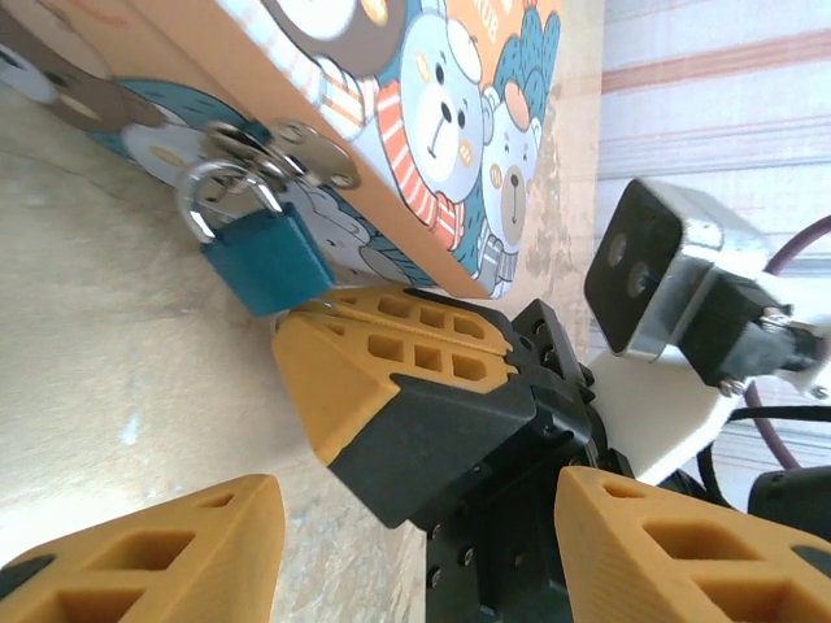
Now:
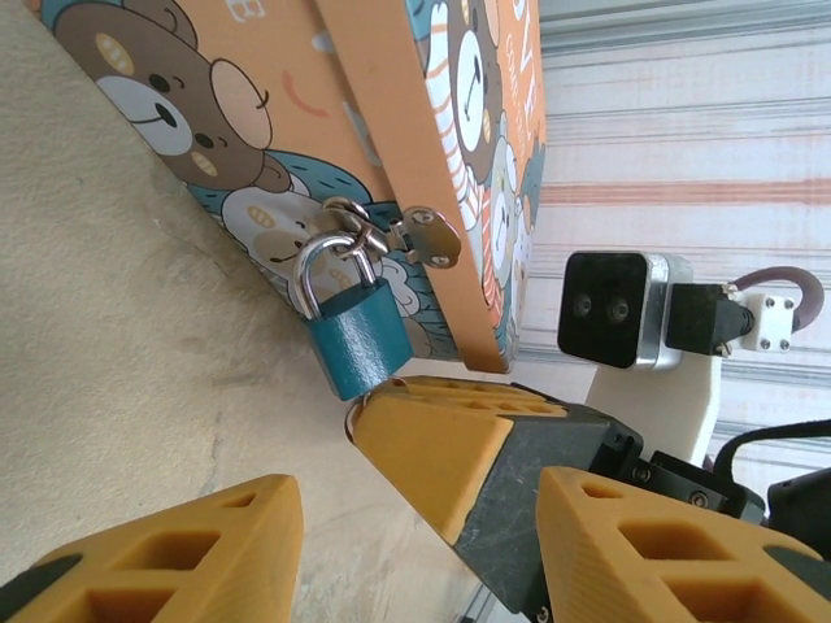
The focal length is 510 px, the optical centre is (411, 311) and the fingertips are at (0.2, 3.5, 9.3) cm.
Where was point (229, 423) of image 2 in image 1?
[149, 359]
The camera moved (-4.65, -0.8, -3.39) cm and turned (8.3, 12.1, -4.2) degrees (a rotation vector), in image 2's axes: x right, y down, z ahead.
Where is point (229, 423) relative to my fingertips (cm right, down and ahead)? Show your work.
Same point in image 1: (149, 359)
Lens distortion: small
Without the rotation = (149, 359) rotated by (-8.3, -12.1, 4.2) degrees = (-22, 421)
Parallax in x = -22 − 229 = -251 px
Pixels from centre = -22 − 411 = -433 px
Depth = (focal length × move right − pixels from centre × move ahead) / parallax = (510 × (-4.65) − (-433) × (-3.39)) / (-251) = (-2371.5 − 1467.87) / (-251) = -3839.37 / (-251) = 15.3 cm
Right of the camera = (x − centre x) × depth / focal length = (229 − 411) × 15.3 / 510 = -5.5 cm
Down from the camera = (y − centre y) × depth / focal length = (423 − 311) × 15.3 / 510 = 3.4 cm
From the fingertips = (right, down, depth) − fingertips = (-5.5, 3.4, 15.3) − (0.2, 3.5, 9.3) = (-5.7, -0.1, 6.0) cm
Would closing now pinch that exact spot? no
